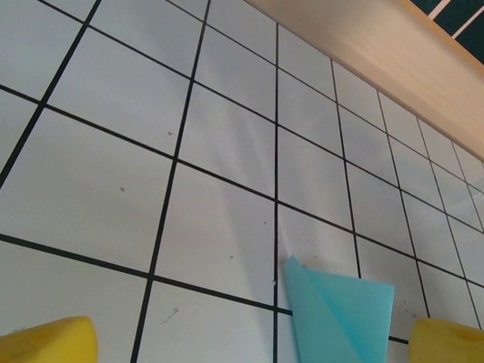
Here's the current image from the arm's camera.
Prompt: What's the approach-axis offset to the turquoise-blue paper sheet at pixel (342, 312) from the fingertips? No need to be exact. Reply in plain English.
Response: The forward offset of the turquoise-blue paper sheet from the gripper's fingertips along the approach axis is 127 mm.

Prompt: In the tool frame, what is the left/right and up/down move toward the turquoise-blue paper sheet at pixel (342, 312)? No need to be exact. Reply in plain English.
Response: The sideways and vertical offset from the gripper's axis to the turquoise-blue paper sheet at pixel (342, 312) is 66 mm to the right and 111 mm down.

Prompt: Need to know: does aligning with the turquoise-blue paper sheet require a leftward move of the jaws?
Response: No.

